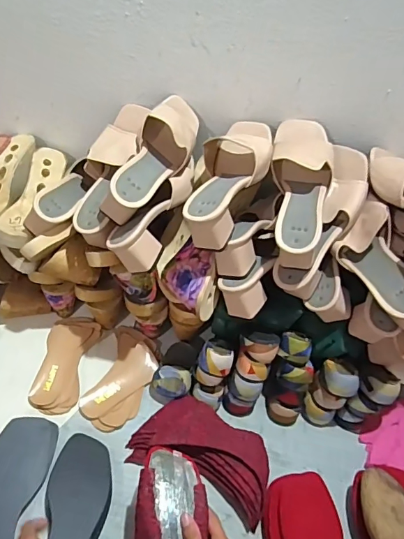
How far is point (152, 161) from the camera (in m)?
0.595
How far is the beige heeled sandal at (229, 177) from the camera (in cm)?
62.8
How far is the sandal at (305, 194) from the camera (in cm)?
62.9
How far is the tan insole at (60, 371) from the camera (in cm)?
74.9
